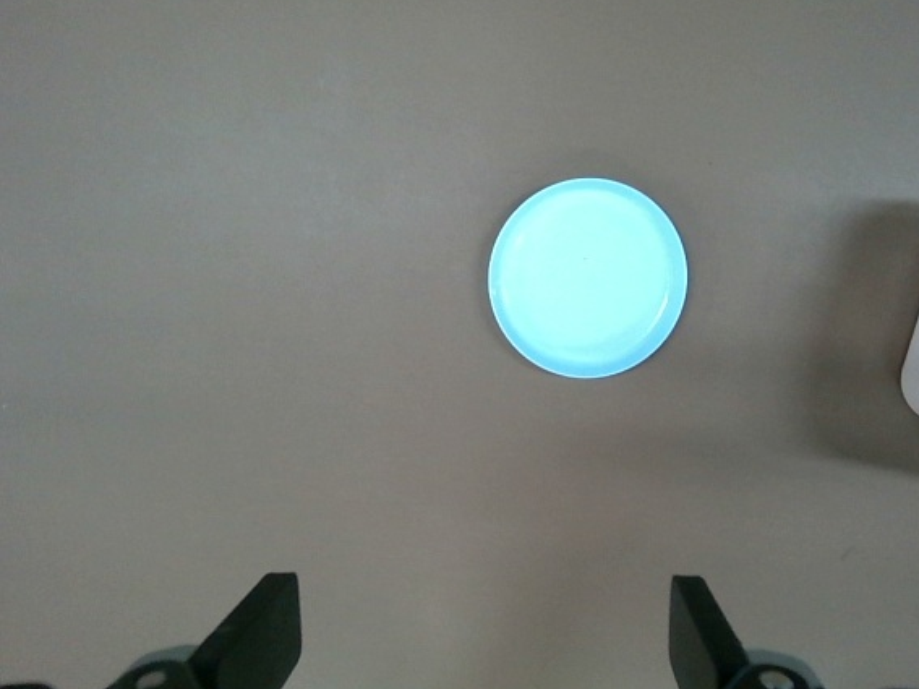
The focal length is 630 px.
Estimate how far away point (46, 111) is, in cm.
58.8
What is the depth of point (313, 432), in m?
0.64
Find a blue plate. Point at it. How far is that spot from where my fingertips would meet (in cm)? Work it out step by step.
Where the fingertips would meet: pixel (484, 610), depth ≈ 16.4 cm
Blue plate: pixel (589, 268), depth ≈ 59.9 cm
Ahead = object depth - fingertip depth = 59.9 - 16.4 = 43.5 cm
Right of the fingertips ≈ 7.2 cm
Down from the fingertips ≈ -16.2 cm
Total distance = √(ahead² + right² + down²) = √(43.5² + 7.2² + (-16.2)²) = 47.0 cm
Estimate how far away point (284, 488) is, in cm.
64.9
